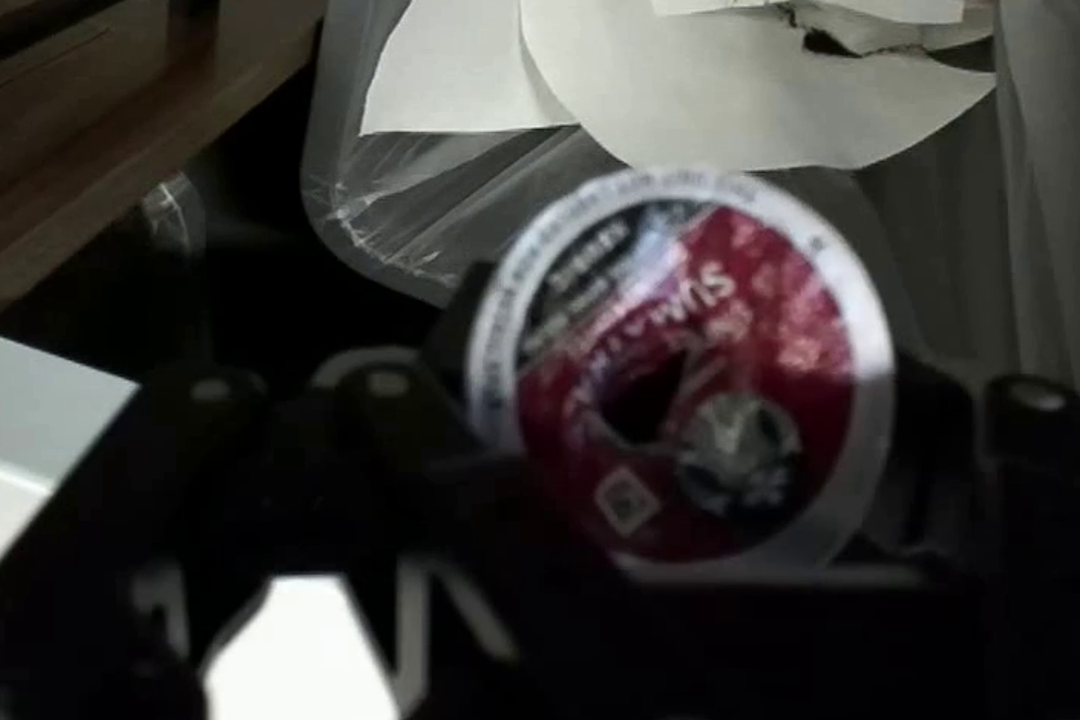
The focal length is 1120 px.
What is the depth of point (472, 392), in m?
0.13
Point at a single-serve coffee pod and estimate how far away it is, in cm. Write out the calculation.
Location: (679, 369)
Edges: (468, 373), (892, 373)
Size in the image = 892 - 468 = 424 px
True size ≈ 5.0 cm
Depth = focal length × true size / size in the image = 1120 × 5.0 / 424 = 13.2 cm
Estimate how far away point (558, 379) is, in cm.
13.1
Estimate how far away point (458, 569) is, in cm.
8.9
